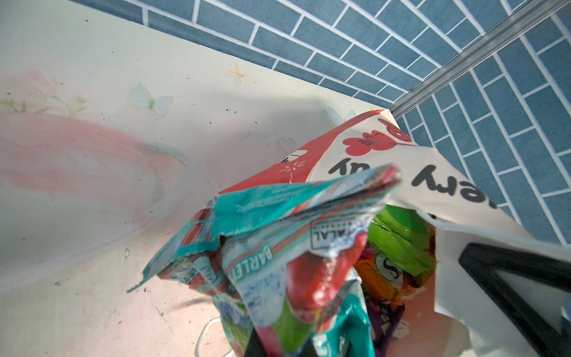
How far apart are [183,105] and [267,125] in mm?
123

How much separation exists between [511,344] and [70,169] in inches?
12.71

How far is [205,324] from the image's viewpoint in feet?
0.657

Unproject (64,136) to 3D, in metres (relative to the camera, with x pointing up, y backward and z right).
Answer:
(0.054, -0.191, -0.204)

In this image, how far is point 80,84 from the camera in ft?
0.695

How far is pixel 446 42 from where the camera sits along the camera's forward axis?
17.05 inches

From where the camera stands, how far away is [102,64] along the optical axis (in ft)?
0.750

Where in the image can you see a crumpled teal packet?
(271, 247)

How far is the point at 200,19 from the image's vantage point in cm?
29.6

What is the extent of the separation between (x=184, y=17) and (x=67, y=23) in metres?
0.132

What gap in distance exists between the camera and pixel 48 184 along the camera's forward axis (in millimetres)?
175

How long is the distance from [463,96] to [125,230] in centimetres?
72.5

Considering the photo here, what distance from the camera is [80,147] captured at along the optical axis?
195 mm

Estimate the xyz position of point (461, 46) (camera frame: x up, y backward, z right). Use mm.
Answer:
(315, -455, 418)

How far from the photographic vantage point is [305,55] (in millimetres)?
383

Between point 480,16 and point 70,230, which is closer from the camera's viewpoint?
point 70,230

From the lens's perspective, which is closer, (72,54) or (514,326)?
(514,326)

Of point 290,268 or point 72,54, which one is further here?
point 72,54
